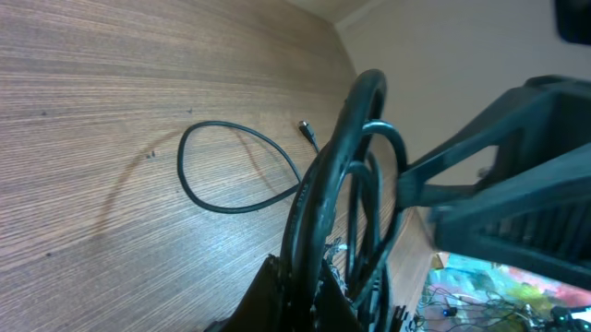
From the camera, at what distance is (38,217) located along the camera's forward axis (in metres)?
0.225

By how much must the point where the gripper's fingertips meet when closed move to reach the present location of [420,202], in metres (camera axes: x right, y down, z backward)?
(0.060, -0.017, -0.047)

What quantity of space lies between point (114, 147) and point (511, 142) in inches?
12.36

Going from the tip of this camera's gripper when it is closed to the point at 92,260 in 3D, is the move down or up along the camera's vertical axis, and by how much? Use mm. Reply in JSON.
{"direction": "down", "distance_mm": 43}

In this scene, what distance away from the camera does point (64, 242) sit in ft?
0.760

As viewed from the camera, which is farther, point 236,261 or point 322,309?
point 236,261

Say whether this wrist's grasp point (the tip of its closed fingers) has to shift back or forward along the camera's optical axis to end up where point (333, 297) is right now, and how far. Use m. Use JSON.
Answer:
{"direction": "back", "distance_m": 0.027}

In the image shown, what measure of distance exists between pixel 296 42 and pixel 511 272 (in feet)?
7.498

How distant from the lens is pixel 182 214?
0.318 meters

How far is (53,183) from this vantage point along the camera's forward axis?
24.0cm

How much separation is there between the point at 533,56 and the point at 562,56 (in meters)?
0.055

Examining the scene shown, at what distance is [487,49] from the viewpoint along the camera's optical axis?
2.506 feet

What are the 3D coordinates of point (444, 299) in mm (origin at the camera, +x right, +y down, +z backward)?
(1145, 1023, -2290)

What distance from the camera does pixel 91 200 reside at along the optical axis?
0.842 feet

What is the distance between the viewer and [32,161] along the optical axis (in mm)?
234

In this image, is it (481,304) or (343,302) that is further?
(481,304)

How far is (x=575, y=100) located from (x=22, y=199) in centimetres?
33.9

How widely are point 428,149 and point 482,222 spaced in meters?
0.831

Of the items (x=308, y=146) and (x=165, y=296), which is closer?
(x=165, y=296)

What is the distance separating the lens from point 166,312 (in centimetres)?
27.0

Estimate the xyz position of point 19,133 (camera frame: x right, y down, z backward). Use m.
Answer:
(-0.219, -0.027, -0.235)

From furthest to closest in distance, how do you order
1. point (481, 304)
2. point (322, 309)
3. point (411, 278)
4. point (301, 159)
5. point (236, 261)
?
point (481, 304) > point (411, 278) > point (301, 159) > point (236, 261) > point (322, 309)

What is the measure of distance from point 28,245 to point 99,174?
75 millimetres

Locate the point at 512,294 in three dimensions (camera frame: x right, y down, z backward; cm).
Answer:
(151.9, 89.7, -207.4)

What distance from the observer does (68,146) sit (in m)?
0.258

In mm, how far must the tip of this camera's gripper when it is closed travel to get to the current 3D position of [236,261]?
274

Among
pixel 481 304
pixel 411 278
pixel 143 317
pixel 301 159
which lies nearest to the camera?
pixel 143 317
